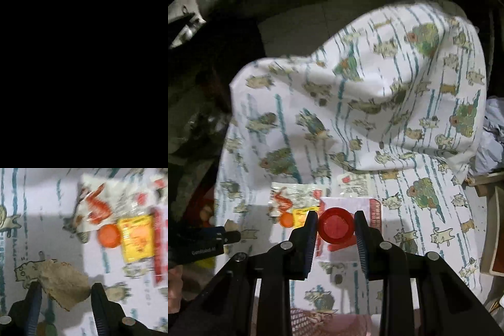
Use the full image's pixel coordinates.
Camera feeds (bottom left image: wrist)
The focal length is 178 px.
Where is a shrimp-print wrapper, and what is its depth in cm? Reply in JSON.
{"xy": [100, 202], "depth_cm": 21.7}
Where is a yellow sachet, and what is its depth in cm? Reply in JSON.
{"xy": [137, 236], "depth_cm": 22.3}
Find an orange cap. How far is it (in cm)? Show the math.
Position in the image: (108, 236)
Endpoints: (107, 224), (110, 248)
Size in pixels = √((110 − 107)² + (248 − 224)²) = 24 px
True size ≈ 3.1 cm
Depth = focal length × true size / size in pixels = 178 × 3.1 / 24 = 23.0 cm
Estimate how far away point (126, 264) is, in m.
0.22
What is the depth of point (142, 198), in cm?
23.6
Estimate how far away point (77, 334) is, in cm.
18.9
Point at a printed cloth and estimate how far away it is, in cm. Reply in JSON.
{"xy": [36, 179], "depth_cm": 21.1}
